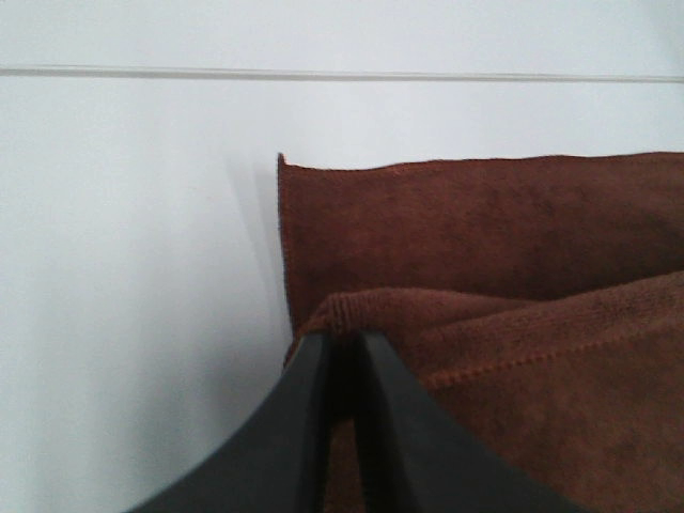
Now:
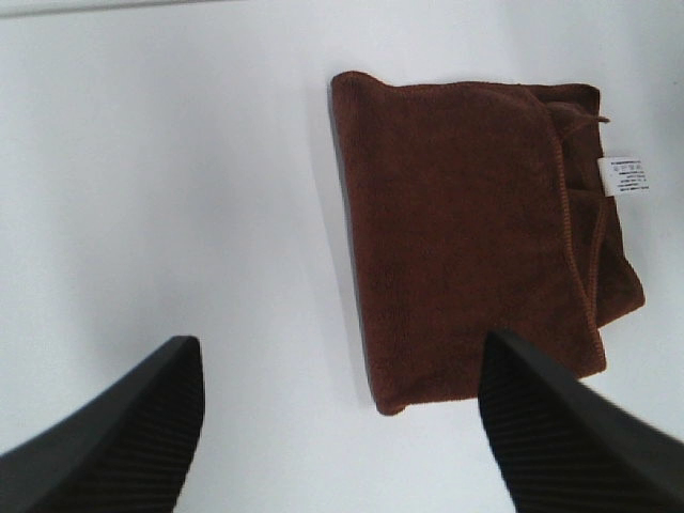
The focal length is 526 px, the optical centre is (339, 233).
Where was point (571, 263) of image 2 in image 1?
out of view
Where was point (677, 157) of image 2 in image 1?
out of view
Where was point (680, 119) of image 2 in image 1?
out of view
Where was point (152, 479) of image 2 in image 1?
on the gripper
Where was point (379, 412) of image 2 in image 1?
out of view
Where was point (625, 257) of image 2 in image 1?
out of view
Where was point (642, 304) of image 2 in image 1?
out of view
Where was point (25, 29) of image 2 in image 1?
[228, 82]
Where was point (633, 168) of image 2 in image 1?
out of view
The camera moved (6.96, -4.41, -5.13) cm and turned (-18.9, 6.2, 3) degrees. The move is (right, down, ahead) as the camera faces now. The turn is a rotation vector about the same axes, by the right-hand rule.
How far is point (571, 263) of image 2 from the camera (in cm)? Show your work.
In image 1: out of view, so can't triangulate
Depth by eye: about 32.7 cm
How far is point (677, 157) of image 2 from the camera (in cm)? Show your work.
In image 1: out of view, so can't triangulate
Depth by eye: about 37.0 cm
